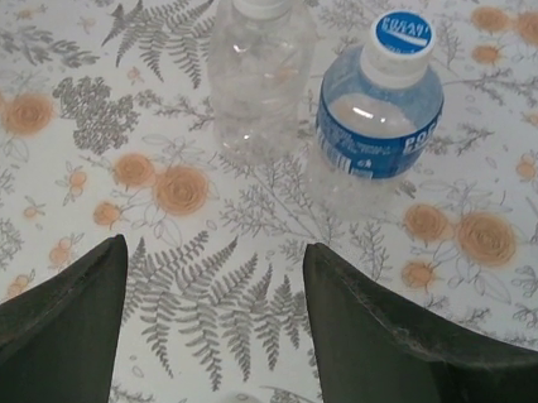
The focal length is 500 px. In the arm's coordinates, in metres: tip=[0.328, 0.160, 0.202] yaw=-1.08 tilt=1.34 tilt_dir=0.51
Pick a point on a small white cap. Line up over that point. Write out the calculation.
Small white cap: pixel (397, 53)
Where the gripper would land: (236, 352)
Offset right in the image ≈ 0.077 m
Offset up in the image ≈ 0.101 m
Image right, in the arm's axes = (cos(yaw), sin(yaw)) = (cos(-1.08), sin(-1.08)) = (0.471, -0.882)
Image up, in the arm's axes = (-sin(yaw), cos(yaw)) = (0.882, 0.471)
Move = offset right * image right + offset up * image up = 0.077 * (0.471, -0.882) + 0.101 * (0.882, 0.471) = (0.125, -0.020) m
New position = tip + move = (0.328, 0.160) + (0.125, -0.020) = (0.453, 0.140) m
Distance to move = sqrt(0.125^2 + (-0.020)^2) = 0.127 m
Already lined up (within 0.02 m)? 0.127 >= 0.02, so no
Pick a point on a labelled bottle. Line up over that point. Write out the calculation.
Labelled bottle: pixel (264, 30)
Where the gripper would land: (236, 352)
Offset right in the image ≈ 0.020 m
Offset up in the image ≈ 0.140 m
Image right, in the arm's axes = (cos(yaw), sin(yaw)) = (cos(-1.08), sin(-1.08)) = (0.471, -0.882)
Image up, in the arm's axes = (-sin(yaw), cos(yaw)) = (0.882, 0.471)
Move = offset right * image right + offset up * image up = 0.020 * (0.471, -0.882) + 0.140 * (0.882, 0.471) = (0.133, 0.048) m
New position = tip + move = (0.328, 0.160) + (0.133, 0.048) = (0.461, 0.208) m
Distance to move = sqrt(0.133^2 + 0.048^2) = 0.141 m
Already lined up (within 0.02 m)? 0.141 >= 0.02, so no
